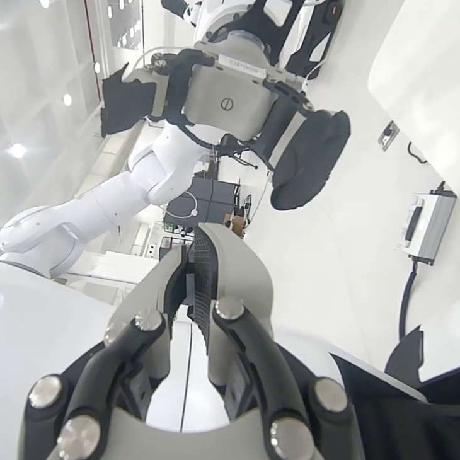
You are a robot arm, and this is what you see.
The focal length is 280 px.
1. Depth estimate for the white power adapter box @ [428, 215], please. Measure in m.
1.069 m.
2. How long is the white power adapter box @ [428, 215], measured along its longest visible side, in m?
I make the white power adapter box @ [428, 215] about 0.269 m.
